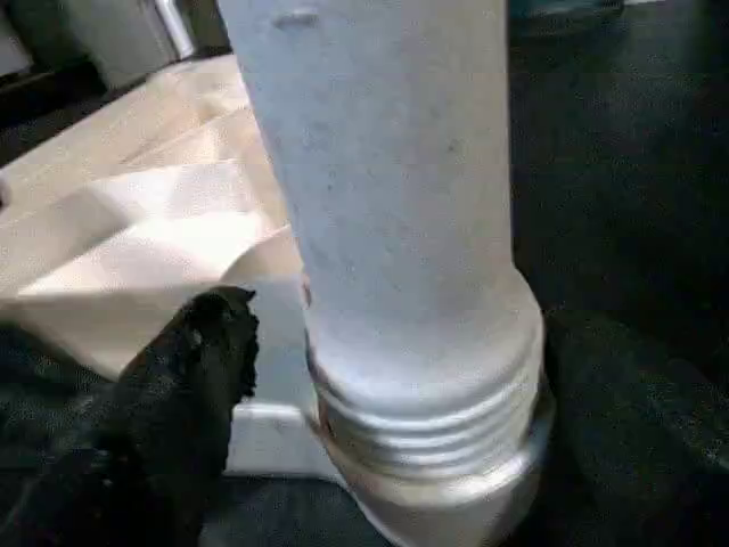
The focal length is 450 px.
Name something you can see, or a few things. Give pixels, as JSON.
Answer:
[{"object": "threaded collar", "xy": [434, 422]}]

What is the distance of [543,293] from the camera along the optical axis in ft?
0.671

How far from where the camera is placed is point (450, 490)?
0.252ft

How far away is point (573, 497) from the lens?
127 millimetres

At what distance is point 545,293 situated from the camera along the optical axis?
20.4 cm
